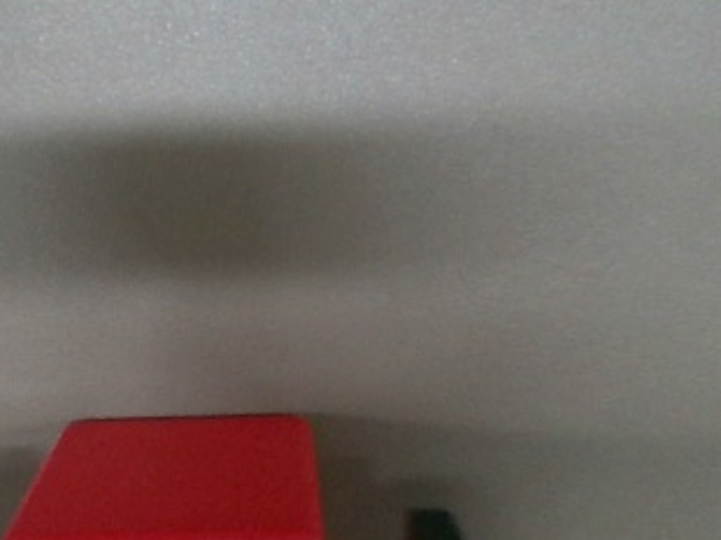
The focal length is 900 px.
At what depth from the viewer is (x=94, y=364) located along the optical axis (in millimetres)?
174

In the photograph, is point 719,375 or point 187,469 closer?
point 187,469

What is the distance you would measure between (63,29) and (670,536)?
0.516 ft

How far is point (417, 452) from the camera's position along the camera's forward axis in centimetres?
18.6

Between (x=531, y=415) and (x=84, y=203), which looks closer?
(x=84, y=203)

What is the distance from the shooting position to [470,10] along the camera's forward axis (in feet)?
0.55

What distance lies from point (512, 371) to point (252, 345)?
0.05m

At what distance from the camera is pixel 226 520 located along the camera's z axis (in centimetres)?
14.3

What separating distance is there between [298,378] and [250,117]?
0.05m

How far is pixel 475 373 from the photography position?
18.4 centimetres

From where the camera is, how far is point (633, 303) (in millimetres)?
185

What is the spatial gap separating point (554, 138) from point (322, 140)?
0.04 metres

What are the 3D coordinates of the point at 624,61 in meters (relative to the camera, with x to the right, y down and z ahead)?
(0.049, -0.039, 0.173)

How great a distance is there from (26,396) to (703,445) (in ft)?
0.44

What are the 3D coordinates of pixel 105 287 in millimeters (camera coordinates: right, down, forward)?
(-49, 3, 171)

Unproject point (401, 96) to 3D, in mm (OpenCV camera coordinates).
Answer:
(7, -33, 170)

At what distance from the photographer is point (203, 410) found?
17.9 cm

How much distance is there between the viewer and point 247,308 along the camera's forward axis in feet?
0.58

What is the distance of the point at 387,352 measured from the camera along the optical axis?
0.594ft

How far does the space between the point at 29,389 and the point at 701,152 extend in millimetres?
138

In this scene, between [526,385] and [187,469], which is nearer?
[187,469]
